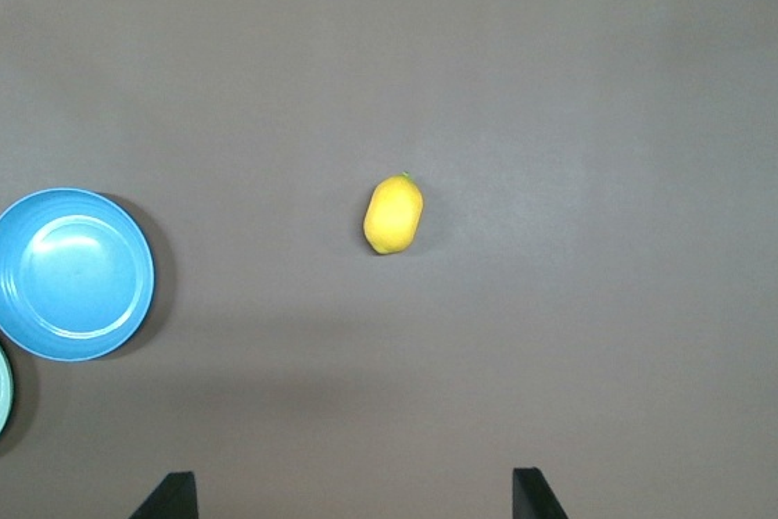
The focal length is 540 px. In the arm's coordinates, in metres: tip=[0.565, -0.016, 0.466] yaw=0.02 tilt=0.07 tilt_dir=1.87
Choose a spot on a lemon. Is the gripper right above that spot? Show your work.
Lemon: pixel (395, 203)
Where the gripper would land: (387, 313)
Offset right in the picture ≈ 0.012 m
Offset up in the picture ≈ 0.121 m
Picture right, in the arm's axes = (cos(yaw), sin(yaw)) = (cos(0.02), sin(0.02)) = (1.000, 0.020)
Picture up, in the arm's axes = (-sin(yaw), cos(yaw)) = (-0.020, 1.000)
Move = offset right × picture right + offset up × picture up = 0.012 × (1.000, 0.020) + 0.121 × (-0.020, 1.000) = (0.010, 0.121) m
Goal = tip + move = (0.565, -0.016) + (0.010, 0.121) = (0.575, 0.105) m
Length of the move = √(0.010² + 0.121²) = 0.121 m
Lined up (within 0.02 m)? 0.121 ≥ 0.02, so no
